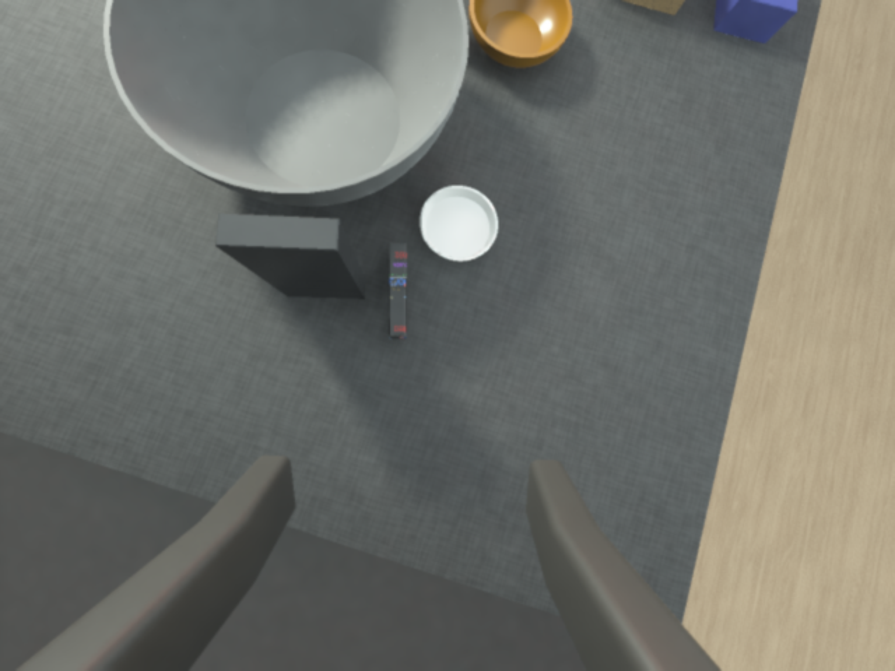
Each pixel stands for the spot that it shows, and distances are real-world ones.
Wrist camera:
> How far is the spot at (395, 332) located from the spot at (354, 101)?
approximately 232 mm
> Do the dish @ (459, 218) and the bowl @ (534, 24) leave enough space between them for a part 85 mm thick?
yes
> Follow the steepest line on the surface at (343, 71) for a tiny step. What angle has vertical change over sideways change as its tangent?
approximately 0°
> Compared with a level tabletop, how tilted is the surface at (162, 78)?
approximately 65°
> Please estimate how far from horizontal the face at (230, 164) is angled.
approximately 55°
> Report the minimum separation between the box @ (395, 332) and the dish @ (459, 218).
approximately 19 mm
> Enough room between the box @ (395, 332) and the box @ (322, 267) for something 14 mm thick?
yes
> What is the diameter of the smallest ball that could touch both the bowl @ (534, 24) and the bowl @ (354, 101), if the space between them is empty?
approximately 51 mm
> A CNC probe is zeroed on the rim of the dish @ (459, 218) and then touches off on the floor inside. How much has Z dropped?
approximately 10 mm
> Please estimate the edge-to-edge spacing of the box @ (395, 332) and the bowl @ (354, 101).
approximately 42 mm
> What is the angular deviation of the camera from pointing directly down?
approximately 9°
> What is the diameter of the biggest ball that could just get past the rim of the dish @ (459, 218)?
approximately 68 mm
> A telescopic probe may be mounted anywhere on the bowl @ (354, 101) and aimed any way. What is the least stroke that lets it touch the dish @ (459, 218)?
approximately 34 mm
